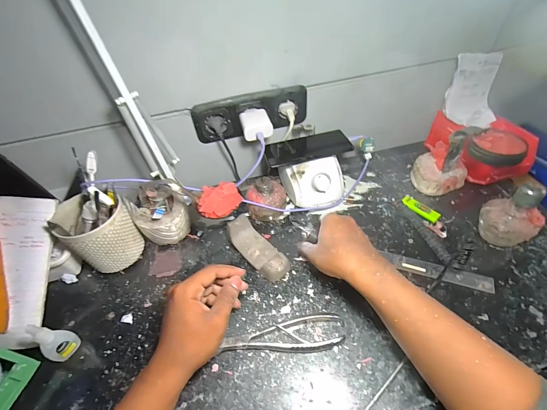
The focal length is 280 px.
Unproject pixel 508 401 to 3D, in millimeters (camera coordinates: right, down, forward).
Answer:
(204, 171, 244)

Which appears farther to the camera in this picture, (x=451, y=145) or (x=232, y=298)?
(x=451, y=145)

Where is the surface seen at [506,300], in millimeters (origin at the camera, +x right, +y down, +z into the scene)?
(331, 136, 397)

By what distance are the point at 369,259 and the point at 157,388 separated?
0.272m

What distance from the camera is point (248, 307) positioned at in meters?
0.414

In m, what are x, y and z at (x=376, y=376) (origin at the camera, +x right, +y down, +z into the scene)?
(0.127, 0.211, 0.345)

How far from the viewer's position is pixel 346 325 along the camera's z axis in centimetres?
38.9

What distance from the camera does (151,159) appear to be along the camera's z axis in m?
0.459

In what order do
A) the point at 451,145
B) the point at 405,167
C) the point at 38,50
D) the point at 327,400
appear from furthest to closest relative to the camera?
the point at 38,50 → the point at 405,167 → the point at 451,145 → the point at 327,400

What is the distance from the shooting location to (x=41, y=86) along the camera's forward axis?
2.426ft

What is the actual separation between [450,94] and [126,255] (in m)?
0.662

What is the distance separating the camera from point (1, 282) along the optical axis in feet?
1.254

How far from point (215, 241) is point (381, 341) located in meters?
0.304

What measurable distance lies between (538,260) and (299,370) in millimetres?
405

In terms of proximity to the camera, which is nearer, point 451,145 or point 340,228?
point 340,228

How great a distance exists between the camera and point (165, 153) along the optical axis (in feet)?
1.552

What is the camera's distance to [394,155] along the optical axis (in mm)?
636

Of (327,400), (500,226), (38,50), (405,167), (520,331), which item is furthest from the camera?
(38,50)

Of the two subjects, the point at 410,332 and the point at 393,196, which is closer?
the point at 410,332

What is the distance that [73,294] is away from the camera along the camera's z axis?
1.465 feet

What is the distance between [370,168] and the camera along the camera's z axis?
0.611 m

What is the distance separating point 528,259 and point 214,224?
52.1 cm

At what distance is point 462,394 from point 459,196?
15.06 inches
